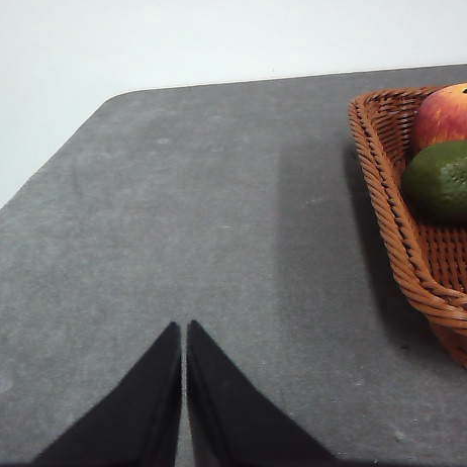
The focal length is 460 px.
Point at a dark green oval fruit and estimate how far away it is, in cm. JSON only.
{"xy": [452, 179], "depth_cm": 29.6}
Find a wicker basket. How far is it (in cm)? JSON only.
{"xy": [447, 275], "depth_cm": 28.5}
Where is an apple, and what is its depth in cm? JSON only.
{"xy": [461, 112], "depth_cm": 33.5}
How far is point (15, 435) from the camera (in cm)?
24.2
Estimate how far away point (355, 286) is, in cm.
30.0
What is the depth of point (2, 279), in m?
0.36
